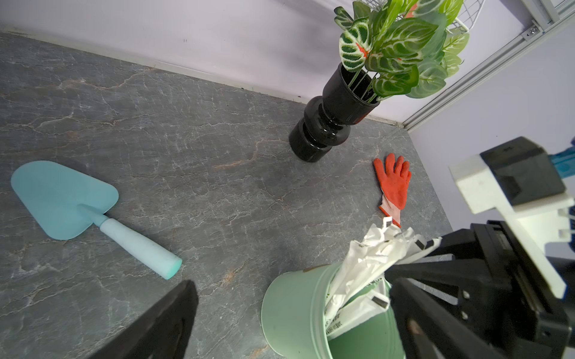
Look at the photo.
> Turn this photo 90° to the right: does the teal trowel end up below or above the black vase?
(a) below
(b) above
(b) above
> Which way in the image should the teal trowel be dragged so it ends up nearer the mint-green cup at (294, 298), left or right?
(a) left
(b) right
(b) right
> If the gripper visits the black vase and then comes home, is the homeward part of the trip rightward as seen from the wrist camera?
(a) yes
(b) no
(b) no
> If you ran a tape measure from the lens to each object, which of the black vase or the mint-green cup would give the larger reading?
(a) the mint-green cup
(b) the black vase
(b) the black vase
